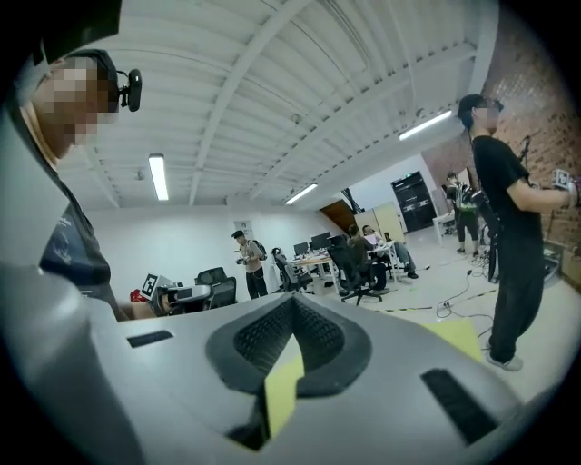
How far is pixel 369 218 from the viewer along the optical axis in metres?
5.401

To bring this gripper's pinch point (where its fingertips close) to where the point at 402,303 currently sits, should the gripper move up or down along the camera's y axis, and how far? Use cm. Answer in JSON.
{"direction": "down", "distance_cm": 95.3}

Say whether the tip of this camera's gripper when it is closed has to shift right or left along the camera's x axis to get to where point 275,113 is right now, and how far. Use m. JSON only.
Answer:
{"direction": "left", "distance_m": 0.221}

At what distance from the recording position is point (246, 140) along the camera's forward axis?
1.931m

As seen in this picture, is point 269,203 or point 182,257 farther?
point 269,203

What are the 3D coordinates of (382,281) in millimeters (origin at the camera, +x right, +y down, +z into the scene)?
(1438, 853, 1873)

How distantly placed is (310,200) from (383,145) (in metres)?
2.858

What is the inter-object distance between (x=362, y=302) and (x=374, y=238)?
1.156 metres

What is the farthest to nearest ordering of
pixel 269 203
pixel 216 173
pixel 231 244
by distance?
1. pixel 269 203
2. pixel 231 244
3. pixel 216 173

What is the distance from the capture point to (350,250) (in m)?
1.833

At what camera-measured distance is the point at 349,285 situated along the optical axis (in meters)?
1.798

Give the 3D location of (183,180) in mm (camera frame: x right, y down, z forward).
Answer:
(-2184, -971, 2275)

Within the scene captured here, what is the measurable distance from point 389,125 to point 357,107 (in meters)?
1.271

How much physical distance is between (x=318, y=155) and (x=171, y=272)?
161.26 inches

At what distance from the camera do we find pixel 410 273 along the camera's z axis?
1919mm

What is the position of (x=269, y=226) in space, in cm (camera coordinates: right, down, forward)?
(-69.6, -5.3, 414.7)

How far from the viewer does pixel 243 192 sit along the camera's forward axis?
3.705 metres

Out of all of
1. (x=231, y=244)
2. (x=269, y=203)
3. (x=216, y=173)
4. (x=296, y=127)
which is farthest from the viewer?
(x=269, y=203)

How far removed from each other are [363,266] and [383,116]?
2.674m

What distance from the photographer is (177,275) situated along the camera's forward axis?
7.703ft

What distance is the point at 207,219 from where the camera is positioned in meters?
3.122

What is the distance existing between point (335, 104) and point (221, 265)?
3829mm

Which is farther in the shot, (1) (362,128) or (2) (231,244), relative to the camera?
(2) (231,244)

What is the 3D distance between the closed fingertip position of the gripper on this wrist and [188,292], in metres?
0.244

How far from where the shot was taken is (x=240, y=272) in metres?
3.211

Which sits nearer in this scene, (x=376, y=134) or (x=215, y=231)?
(x=376, y=134)

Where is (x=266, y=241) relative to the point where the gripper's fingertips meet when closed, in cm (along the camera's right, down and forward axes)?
(-73.1, 31.7, 381.0)
